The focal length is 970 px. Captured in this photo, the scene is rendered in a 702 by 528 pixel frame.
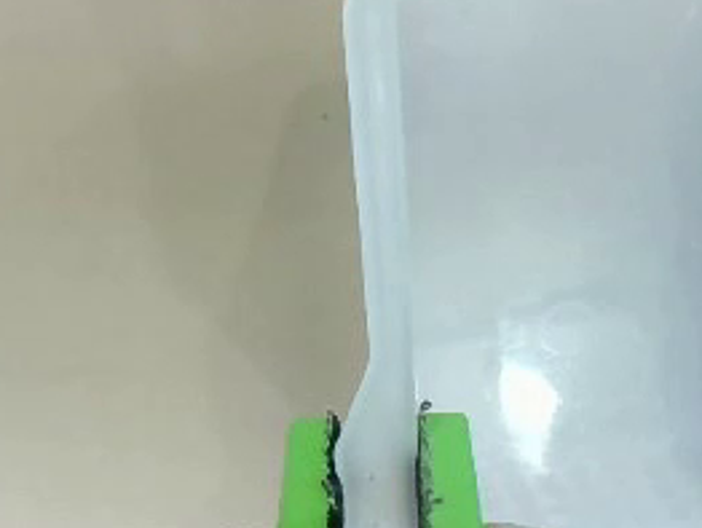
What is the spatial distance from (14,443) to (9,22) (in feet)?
0.41

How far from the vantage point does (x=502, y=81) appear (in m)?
0.17

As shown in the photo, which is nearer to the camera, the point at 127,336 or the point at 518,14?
the point at 518,14

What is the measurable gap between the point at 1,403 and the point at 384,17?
180mm

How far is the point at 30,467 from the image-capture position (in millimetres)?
274

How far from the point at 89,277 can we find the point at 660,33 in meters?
0.15

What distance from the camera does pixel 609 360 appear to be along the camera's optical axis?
0.21 metres

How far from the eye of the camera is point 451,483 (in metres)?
0.13

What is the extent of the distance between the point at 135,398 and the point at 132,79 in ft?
0.31

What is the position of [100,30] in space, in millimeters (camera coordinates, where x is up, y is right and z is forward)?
(55, -59, 220)

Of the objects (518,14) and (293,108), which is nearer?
(518,14)

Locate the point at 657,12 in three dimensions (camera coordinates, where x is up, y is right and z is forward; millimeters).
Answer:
(47, 58, 172)

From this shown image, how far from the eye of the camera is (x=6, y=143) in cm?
22.9

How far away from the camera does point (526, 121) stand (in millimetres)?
180

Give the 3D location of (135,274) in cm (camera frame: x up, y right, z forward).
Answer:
(-0.3, -5.7, 25.1)

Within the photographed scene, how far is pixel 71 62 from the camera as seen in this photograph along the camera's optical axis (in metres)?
0.22

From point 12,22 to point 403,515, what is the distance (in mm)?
144

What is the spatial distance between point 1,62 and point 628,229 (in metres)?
0.15

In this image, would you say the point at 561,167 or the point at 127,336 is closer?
the point at 561,167

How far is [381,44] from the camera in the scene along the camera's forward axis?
0.446 ft

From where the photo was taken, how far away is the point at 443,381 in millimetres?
205
